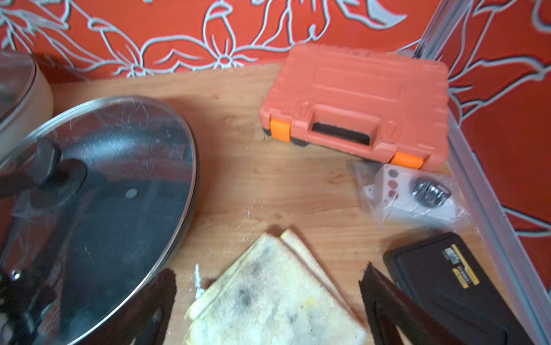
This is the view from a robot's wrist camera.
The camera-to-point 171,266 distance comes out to 27.3 centimeters.
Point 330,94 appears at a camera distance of 31.0 centimeters.
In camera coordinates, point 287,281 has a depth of 23.7 centimeters.
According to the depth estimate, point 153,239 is 22.1 centimeters from the camera.
